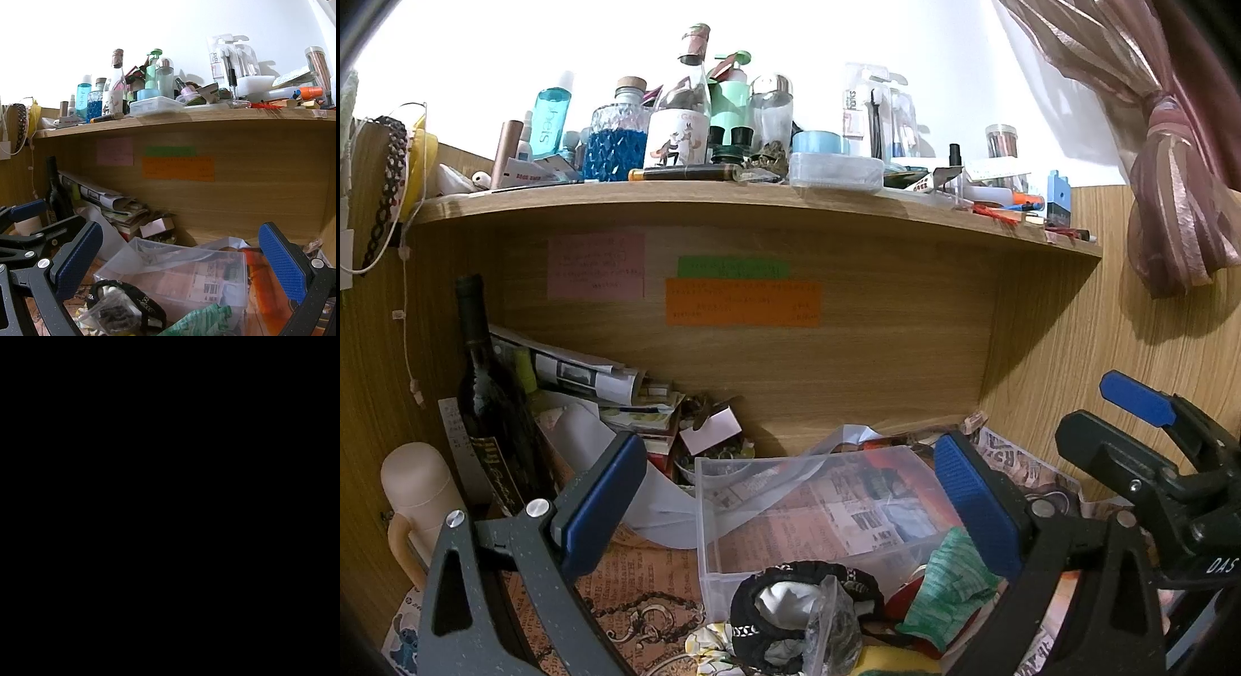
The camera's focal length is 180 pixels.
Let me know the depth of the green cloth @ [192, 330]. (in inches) 6.1 inches
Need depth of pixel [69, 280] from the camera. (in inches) 2.6 inches
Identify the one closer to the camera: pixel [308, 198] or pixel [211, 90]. pixel [211, 90]
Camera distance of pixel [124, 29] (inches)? 20.8 inches
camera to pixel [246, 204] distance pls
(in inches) 17.3 inches
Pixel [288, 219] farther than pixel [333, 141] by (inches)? 3.4 inches
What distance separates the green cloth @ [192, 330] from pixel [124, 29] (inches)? 32.1 inches
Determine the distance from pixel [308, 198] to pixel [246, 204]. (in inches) 6.8 inches
